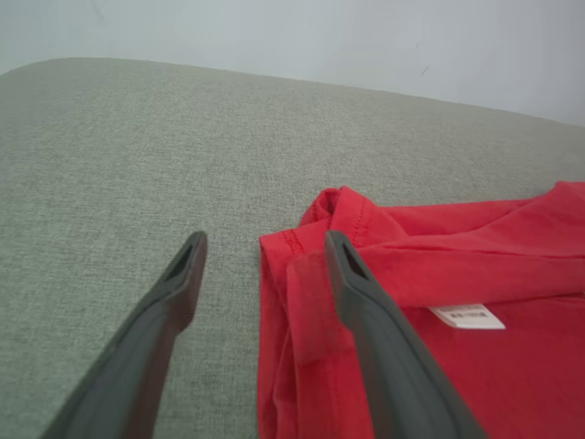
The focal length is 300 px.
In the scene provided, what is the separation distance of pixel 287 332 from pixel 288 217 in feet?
0.22

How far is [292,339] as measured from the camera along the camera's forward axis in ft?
0.38

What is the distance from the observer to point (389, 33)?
1.611 feet

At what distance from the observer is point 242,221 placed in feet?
0.54

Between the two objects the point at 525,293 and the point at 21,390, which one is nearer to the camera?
the point at 21,390

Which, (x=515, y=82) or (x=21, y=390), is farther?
(x=515, y=82)

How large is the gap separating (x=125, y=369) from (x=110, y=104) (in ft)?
0.80

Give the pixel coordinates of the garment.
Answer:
(481, 261)

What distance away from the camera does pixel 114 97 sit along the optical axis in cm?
23.9

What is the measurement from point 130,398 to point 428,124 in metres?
0.32

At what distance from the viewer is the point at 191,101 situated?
0.25 meters

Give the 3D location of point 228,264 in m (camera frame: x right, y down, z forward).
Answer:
(-0.032, 0.022, 0.145)

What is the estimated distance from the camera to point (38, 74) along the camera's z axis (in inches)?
10.63

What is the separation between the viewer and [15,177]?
0.512ft

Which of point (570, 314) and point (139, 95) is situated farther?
point (139, 95)

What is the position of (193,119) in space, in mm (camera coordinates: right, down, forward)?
(-79, -80, 228)

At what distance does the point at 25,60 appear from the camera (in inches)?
17.11

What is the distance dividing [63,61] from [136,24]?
178mm
